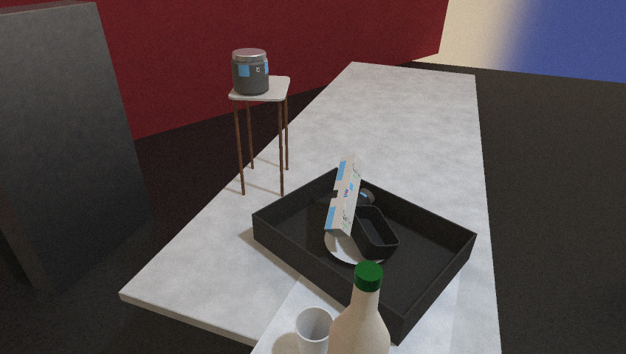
Between the box @ (x=345, y=196) and point (x=303, y=349), the nearer to the camera turns out to be point (x=303, y=349).
The distance from the camera to the jar @ (x=249, y=71) is 83 centimeters.
Of the tray @ (x=375, y=232) and the cup @ (x=313, y=329), the one with the larger depth is the tray.
When point (x=342, y=299) and point (x=556, y=231) are compared by camera distance, the farther is point (x=556, y=231).
Looking at point (x=333, y=253) and point (x=499, y=167), the one further back is point (x=499, y=167).
Point (x=156, y=307) lies at roughly 71 centimeters from the camera.
In this image, the depth of point (x=455, y=242) is roughly 83 centimeters.
The tray @ (x=375, y=232) and the cup @ (x=313, y=329) are 29 centimeters apart.
